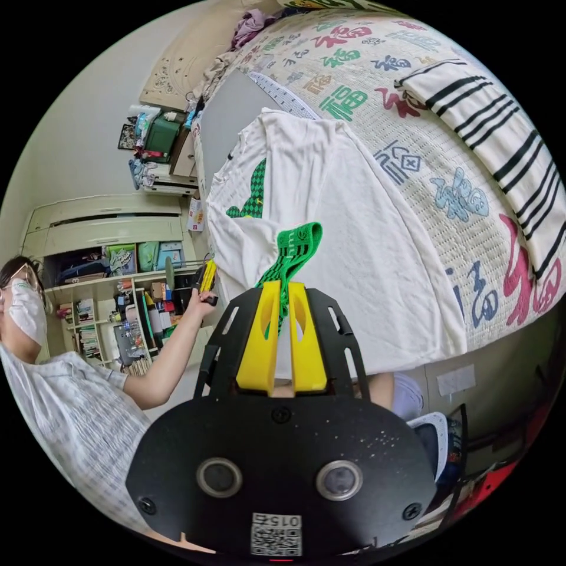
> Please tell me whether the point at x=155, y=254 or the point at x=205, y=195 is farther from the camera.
The point at x=155, y=254.
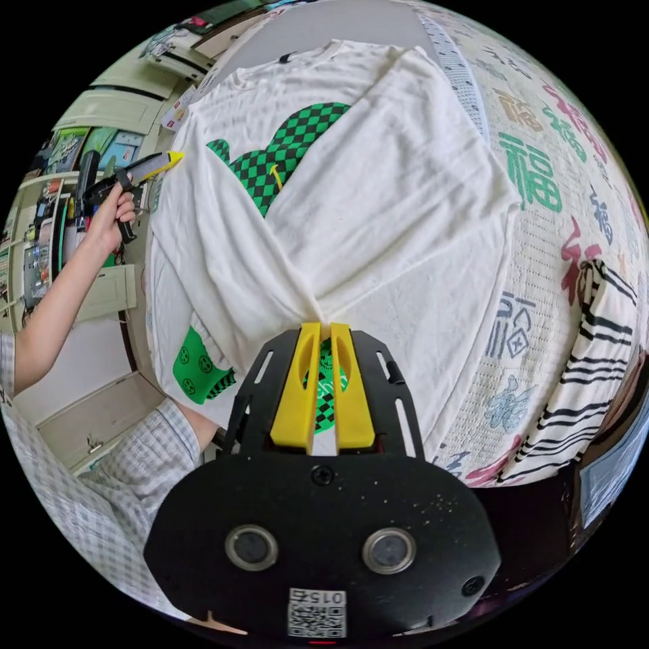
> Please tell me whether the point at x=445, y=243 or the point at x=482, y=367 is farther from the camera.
The point at x=482, y=367.
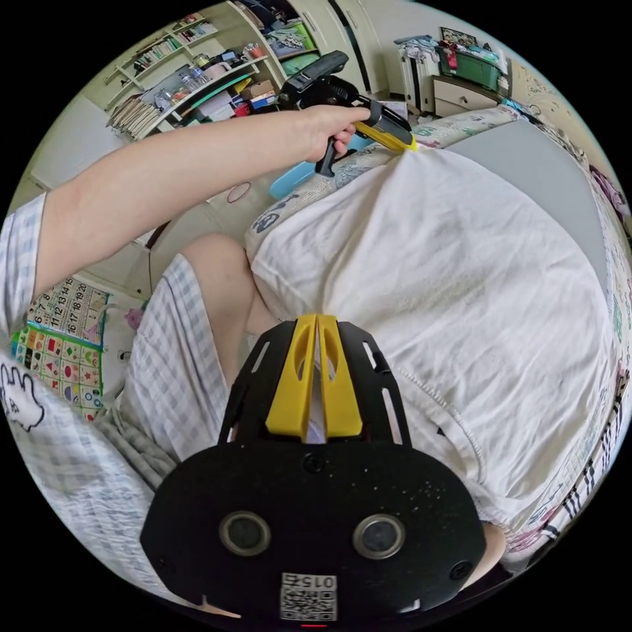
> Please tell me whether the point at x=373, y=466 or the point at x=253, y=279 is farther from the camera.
The point at x=253, y=279.
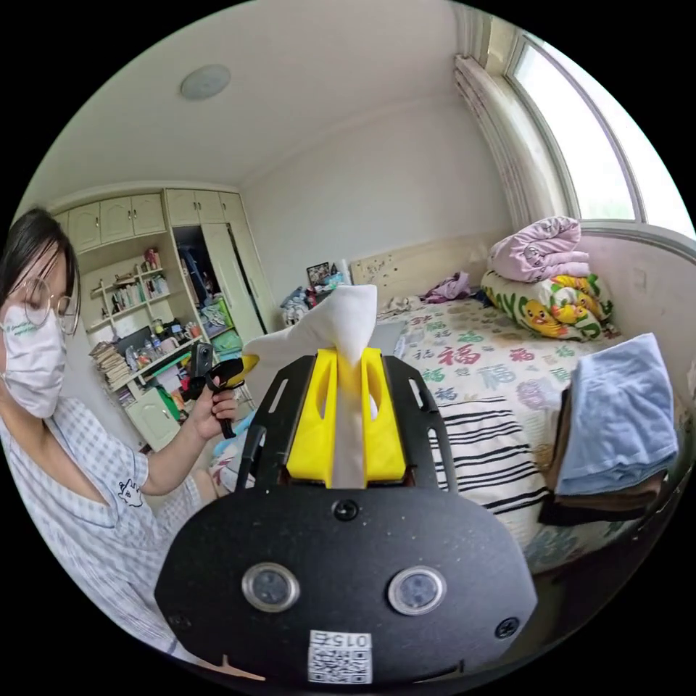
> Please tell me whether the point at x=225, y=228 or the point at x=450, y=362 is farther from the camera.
The point at x=225, y=228.
